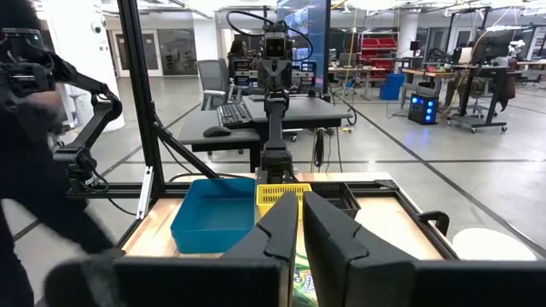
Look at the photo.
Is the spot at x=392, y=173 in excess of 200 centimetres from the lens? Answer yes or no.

Yes.

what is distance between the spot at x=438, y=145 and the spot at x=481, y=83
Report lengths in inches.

Roughly 74.7 inches.

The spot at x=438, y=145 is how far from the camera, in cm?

Roughly 369.4 centimetres.

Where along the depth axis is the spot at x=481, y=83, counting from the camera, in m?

Roughly 4.599 metres.

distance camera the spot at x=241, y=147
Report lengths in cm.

Roughly 121.6 centimetres.

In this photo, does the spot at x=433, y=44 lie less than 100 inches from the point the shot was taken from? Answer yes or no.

No.

